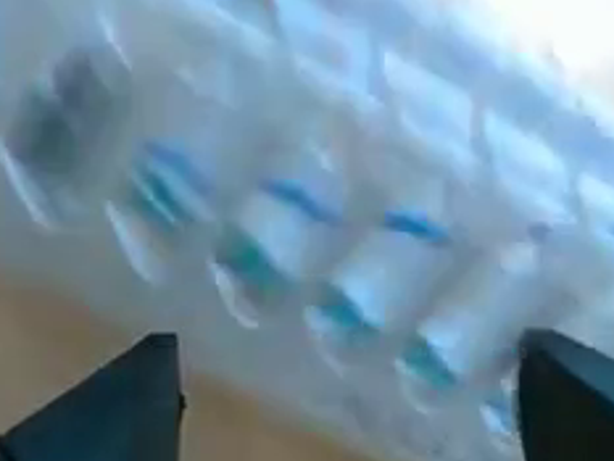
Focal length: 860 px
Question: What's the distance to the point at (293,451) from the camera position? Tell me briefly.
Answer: The point at (293,451) is at a depth of 132 mm.

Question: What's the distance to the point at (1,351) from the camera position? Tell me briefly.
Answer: The point at (1,351) is at a depth of 116 mm.

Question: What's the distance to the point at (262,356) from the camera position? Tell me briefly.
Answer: The point at (262,356) is at a depth of 128 mm.

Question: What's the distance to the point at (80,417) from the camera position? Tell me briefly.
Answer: The point at (80,417) is at a depth of 77 mm.

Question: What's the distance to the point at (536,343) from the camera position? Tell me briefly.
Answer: The point at (536,343) is at a depth of 100 mm.

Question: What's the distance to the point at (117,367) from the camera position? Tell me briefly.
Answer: The point at (117,367) is at a depth of 89 mm.

